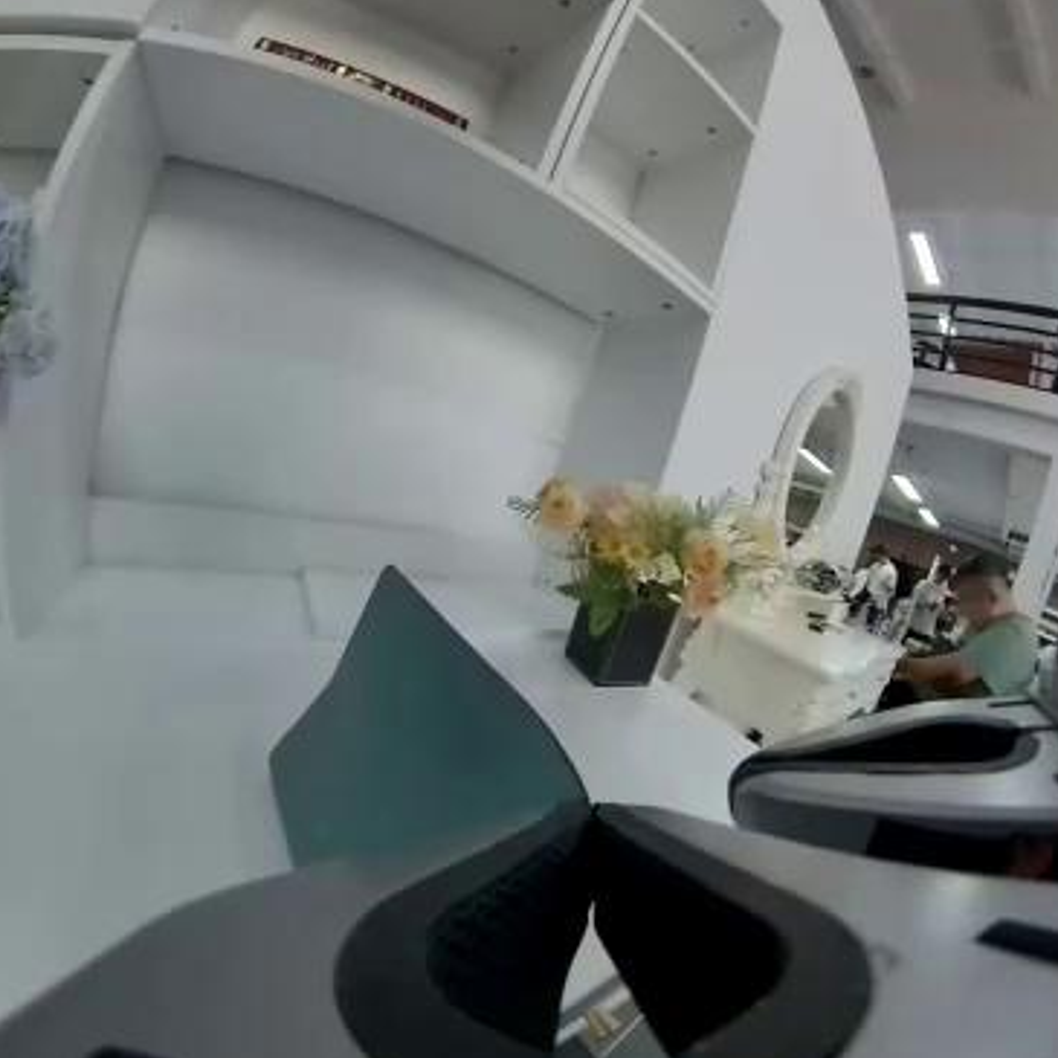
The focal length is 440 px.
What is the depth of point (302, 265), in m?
0.426
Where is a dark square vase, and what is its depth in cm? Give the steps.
Pixel: (624, 659)
Endpoints: (569, 643), (665, 643)
Size in the image = 665 - 569 = 96 px
True size ~ 12.1 cm
Distance from the camera = focal length * true size / size in the image = 440 * 12.1 / 96 = 55.5 cm
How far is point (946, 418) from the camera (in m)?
2.860
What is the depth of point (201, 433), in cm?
43.0
